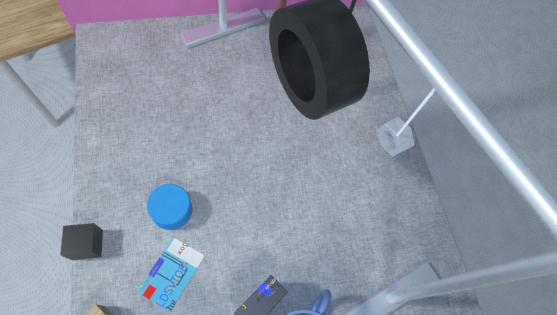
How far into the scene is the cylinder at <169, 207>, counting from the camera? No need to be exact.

21 inches

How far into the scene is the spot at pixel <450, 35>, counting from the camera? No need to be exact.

81 inches

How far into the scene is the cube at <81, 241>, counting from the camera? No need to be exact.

20 inches

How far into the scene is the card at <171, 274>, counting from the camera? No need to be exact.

21 inches

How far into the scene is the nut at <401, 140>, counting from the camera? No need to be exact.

15 inches

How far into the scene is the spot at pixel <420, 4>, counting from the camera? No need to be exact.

84 inches

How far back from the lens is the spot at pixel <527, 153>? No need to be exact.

71 inches

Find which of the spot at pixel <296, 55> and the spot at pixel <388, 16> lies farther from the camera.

the spot at pixel <296, 55>

